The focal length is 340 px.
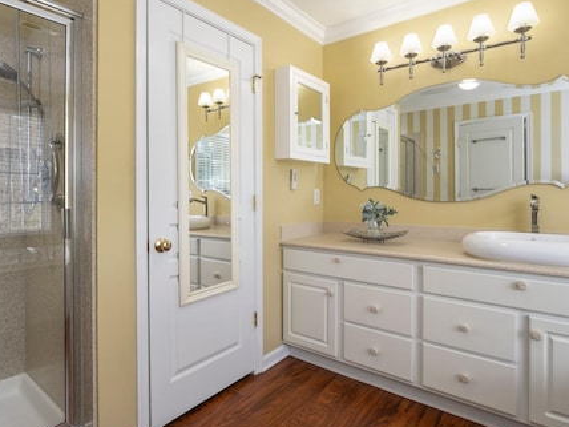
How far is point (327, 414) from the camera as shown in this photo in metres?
1.87

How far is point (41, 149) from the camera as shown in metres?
1.71

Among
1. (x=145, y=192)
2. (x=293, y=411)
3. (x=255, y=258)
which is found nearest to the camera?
(x=145, y=192)

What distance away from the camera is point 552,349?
1.53 meters

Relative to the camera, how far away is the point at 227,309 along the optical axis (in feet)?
6.73

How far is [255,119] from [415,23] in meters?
1.35

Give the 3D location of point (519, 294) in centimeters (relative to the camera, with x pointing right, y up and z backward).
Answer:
(107, -37, -160)

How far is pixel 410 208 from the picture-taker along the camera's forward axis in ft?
8.14

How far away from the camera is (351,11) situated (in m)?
2.47

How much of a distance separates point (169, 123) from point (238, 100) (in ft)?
1.71

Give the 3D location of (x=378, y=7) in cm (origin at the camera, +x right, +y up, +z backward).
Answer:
(68, 150, -241)

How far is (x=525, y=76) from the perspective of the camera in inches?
80.5

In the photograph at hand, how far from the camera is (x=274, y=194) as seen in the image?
238 cm

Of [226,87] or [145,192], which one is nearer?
[145,192]

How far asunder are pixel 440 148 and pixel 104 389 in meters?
2.36

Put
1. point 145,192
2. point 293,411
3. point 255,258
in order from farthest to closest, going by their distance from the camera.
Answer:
point 255,258 → point 293,411 → point 145,192

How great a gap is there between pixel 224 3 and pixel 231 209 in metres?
1.21

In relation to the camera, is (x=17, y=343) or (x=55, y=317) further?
(x=17, y=343)

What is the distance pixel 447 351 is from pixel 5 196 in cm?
246

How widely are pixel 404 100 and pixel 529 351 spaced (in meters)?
1.71

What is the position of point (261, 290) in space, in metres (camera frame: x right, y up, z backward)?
(-0.16, -0.50, -2.28)

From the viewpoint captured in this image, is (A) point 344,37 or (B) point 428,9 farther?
(A) point 344,37

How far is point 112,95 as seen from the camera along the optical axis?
146 cm
